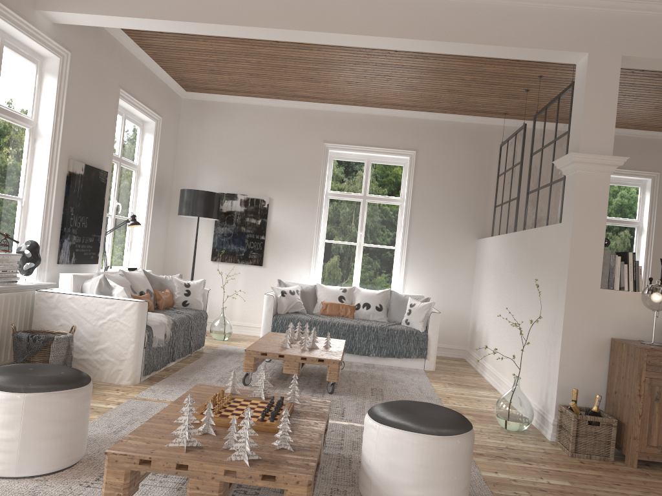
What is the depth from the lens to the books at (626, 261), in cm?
408.1
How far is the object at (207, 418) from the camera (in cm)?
245.9
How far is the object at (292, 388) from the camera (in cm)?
312.0
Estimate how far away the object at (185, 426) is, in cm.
226.9
